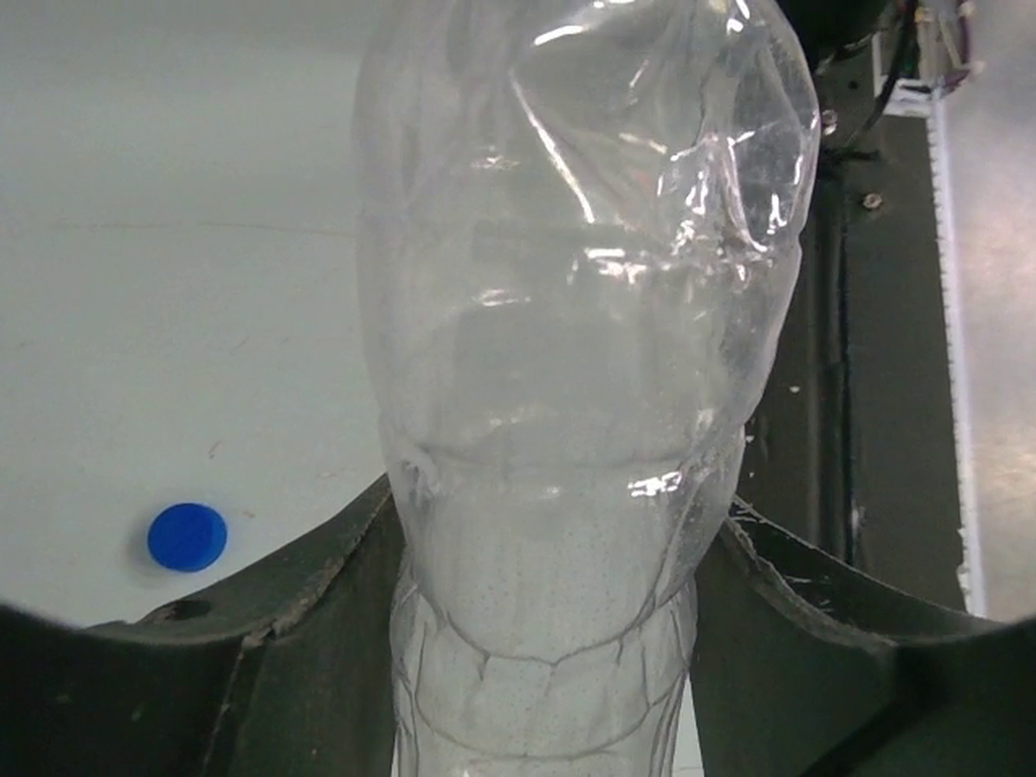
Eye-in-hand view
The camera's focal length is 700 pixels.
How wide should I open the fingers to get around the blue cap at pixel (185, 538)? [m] 0.032 m
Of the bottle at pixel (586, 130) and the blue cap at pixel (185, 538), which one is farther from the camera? the blue cap
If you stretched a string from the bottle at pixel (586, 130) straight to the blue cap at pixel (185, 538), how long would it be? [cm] 29.7 cm
